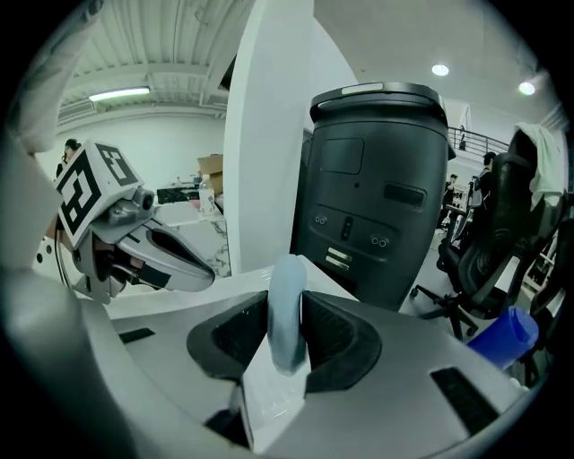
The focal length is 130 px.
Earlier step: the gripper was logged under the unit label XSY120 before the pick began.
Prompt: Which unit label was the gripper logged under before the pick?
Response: XSY120

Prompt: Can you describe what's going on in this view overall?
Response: A wide, round-edged view shows a gripper's dark jaws around a pale, rounded, elongated object. To the left is another device carrying a cube with black and white marker patterns, and a large dark case-like object stands upright beside a white pillar. Office chairs and people are visible in the background of a bright indoor space.

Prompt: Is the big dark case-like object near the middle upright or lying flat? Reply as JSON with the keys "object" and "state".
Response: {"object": "large dark case-like object", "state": "upright"}

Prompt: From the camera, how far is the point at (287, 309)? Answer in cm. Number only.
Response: 8.9

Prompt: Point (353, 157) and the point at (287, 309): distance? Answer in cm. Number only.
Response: 47.2

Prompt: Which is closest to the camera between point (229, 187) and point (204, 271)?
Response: point (204, 271)

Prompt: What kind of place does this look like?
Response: An indoor workshop or lab

